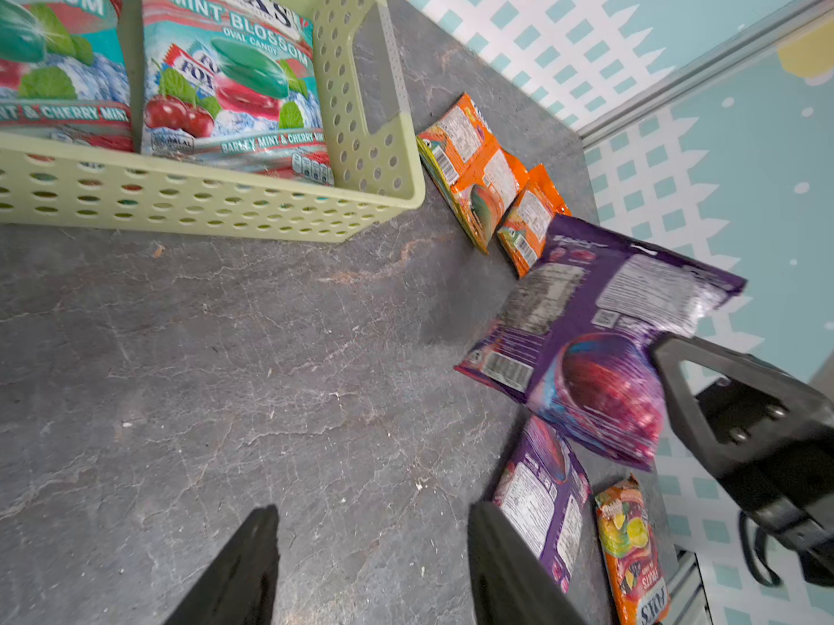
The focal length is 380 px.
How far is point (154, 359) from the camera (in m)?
0.206
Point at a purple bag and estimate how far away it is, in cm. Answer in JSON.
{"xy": [609, 291], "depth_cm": 25.0}
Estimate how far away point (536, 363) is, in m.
0.255
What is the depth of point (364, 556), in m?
0.257
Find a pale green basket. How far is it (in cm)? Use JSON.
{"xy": [100, 182], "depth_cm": 15.6}
